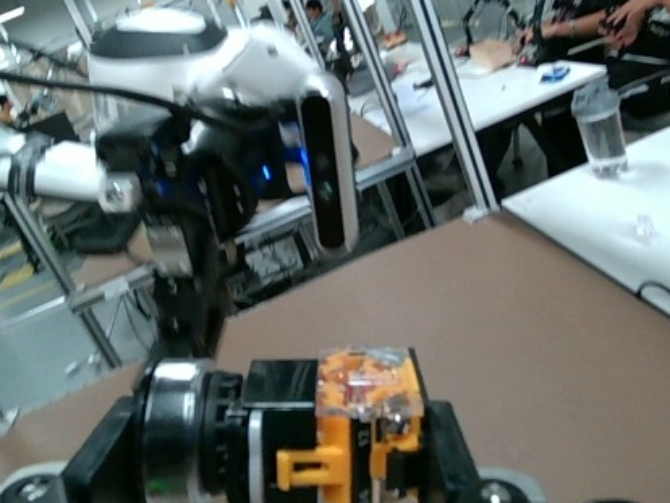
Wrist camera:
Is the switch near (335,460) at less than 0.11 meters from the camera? no
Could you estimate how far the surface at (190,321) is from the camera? Measured from the camera, the surface at (190,321) is 0.397 meters away.
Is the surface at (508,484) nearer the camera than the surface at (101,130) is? yes
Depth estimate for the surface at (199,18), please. The range from the camera to the surface at (199,18) is 0.368 meters.
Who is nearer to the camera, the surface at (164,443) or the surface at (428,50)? In the comparison between the surface at (164,443) and the surface at (428,50), the closer to the camera is the surface at (164,443).
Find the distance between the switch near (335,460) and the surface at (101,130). The 3D distance between the switch near (335,460) and the surface at (101,130) comes to 0.288 meters.
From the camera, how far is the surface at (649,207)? The surface at (649,207) lies at roughly 1.139 meters from the camera.
